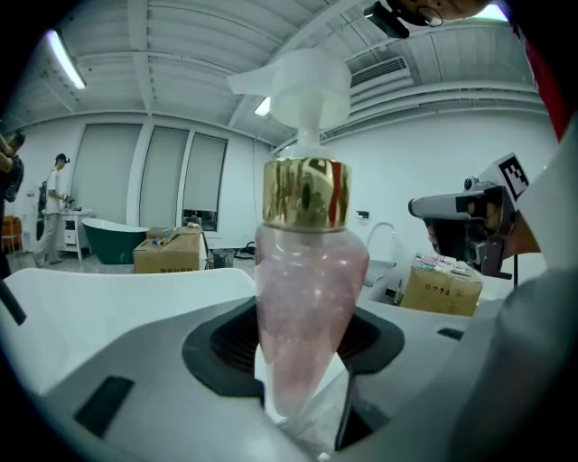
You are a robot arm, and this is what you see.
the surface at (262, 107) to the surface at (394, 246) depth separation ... 0.9 feet.
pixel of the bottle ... (307, 307)
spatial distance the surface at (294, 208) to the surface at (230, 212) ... 10.8 feet.
